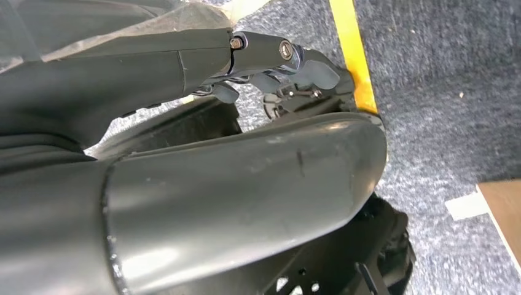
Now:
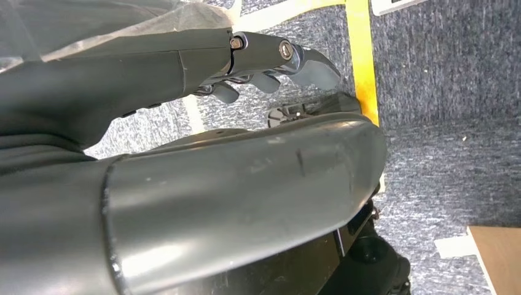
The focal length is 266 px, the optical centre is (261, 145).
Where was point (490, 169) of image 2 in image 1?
[492, 122]
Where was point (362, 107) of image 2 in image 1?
[354, 78]
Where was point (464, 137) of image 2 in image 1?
[461, 94]
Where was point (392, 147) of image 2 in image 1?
[389, 114]
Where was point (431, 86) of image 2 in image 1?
[420, 46]
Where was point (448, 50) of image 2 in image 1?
[432, 6]
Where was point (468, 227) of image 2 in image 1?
[477, 185]
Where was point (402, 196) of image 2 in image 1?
[406, 162]
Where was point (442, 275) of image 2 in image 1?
[457, 237]
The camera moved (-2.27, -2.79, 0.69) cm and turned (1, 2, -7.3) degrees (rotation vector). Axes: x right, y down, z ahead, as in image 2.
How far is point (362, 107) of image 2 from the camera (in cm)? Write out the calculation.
Match in image 1: (354, 78)
Lens distortion: small
Without the rotation = (354, 78) rotated by (-1, -2, 7.3) degrees = (351, 95)
Shift in y = 95 - 107 = -12 px
Pixels from centre = 95 - 145 = -50 px
Depth = (focal length * move down - pixels from centre * move ahead) / shift = (266 * (-2.79) - (-50) * 0.69) / (-12) = (-742.14 - (-34.5)) / (-12) = -707.64 / (-12) = 59.0 cm
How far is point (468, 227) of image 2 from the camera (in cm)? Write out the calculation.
Match in image 1: (477, 185)
Lens distortion: small
Without the rotation = (477, 185) rotated by (-1, -2, 7.3) degrees = (456, 215)
Shift in x = 456 - 468 = -12 px
Pixels from centre = 456 - 261 = 195 px
Depth = (focal length * move right - pixels from centre * move ahead) / shift = (266 * (-2.27) - 195 * 0.69) / (-12) = (-603.82 - 134.55) / (-12) = -738.37 / (-12) = 61.5 cm
